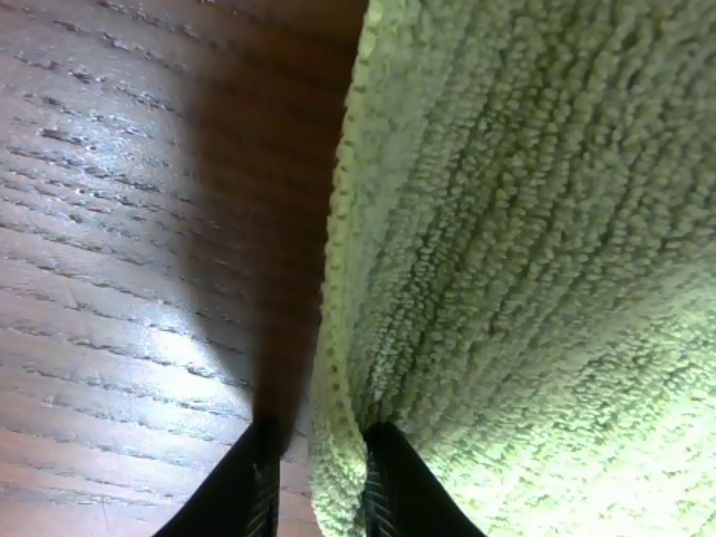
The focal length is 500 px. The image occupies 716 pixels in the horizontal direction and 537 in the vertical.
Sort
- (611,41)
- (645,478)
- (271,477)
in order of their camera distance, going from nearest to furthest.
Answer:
(611,41)
(271,477)
(645,478)

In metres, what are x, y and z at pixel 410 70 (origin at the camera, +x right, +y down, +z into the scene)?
(0.006, -0.024, 0.062)

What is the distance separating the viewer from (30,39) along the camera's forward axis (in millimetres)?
55

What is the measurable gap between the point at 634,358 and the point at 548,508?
0.042m

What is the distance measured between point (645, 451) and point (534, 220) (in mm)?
62

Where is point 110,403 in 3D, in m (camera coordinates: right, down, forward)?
(-0.044, 0.024, 0.086)

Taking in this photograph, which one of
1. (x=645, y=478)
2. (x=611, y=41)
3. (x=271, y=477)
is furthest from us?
(x=645, y=478)

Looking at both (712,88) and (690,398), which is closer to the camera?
(712,88)

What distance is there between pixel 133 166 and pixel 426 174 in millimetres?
40

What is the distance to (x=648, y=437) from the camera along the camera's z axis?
4.03 inches

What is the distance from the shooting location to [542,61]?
64 millimetres

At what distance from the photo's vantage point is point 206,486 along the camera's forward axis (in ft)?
0.216

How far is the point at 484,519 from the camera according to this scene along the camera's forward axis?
0.363ft

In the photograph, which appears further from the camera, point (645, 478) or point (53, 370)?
point (645, 478)

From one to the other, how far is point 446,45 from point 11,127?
0.056m

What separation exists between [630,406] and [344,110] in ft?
0.252

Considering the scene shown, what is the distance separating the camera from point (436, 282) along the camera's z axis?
0.080 metres

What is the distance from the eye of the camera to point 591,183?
0.239 feet

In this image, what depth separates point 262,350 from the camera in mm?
83

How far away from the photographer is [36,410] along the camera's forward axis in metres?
0.085

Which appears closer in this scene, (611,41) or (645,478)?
(611,41)

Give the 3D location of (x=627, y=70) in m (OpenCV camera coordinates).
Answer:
(0.034, -0.025, 0.066)

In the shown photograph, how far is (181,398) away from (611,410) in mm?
79
